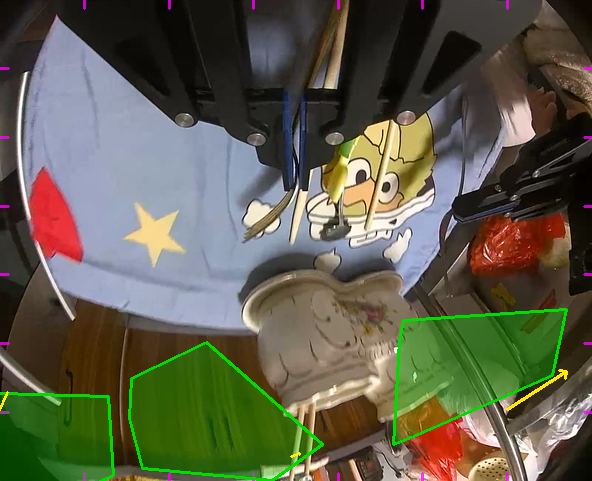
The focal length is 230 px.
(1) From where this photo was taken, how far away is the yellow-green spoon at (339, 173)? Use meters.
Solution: ~0.146 meters
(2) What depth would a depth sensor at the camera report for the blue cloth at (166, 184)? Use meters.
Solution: ~0.130 meters
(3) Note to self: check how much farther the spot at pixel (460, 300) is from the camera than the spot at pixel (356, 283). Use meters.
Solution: ~0.449 meters
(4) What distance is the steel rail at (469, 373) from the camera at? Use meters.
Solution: ~0.320 meters
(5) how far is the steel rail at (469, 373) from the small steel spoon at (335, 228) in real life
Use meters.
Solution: ~0.468 meters
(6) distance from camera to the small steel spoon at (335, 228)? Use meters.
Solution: ~0.192 meters
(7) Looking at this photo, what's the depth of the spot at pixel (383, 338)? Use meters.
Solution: ~0.168 meters
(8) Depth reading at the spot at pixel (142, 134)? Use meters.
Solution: ~0.104 meters
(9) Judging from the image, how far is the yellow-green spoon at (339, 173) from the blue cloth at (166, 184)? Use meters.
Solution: ~0.117 meters
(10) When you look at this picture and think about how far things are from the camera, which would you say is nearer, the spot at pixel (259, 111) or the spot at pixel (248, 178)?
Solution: the spot at pixel (259, 111)
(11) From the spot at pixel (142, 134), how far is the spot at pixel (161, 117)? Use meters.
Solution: ~0.017 meters
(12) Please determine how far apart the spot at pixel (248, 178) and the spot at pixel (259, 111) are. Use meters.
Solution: ~0.079 meters
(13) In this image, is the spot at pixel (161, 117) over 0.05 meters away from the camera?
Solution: yep
